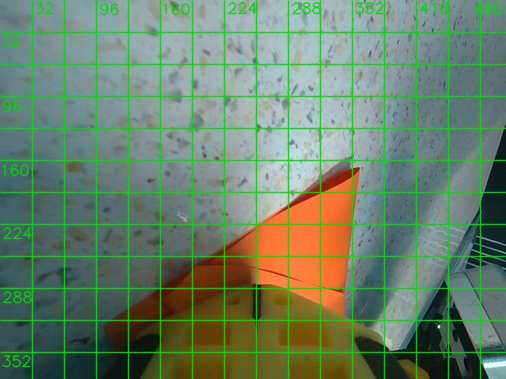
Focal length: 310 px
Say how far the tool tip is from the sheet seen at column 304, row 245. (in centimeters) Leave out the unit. 2.7
